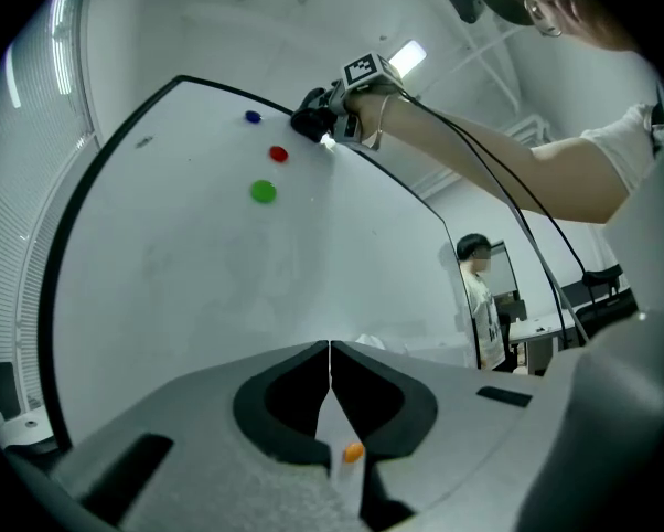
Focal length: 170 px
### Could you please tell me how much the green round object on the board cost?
I'm sorry, but the price of the green round object can't be told from the photo.

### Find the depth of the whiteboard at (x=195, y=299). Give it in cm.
11.0 cm

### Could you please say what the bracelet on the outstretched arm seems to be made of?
The bracelet appears to be made of a silvery metal.

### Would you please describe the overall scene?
This is a wide-angle indoor view of a large white board with a dark frame and a few small colored round objects on it. An arm with a device at the hand reaches in along the board's top edge, while black gripper jaws sit at the bottom of the view. Another person in a light-colored top is in the background on the right, near a desk.

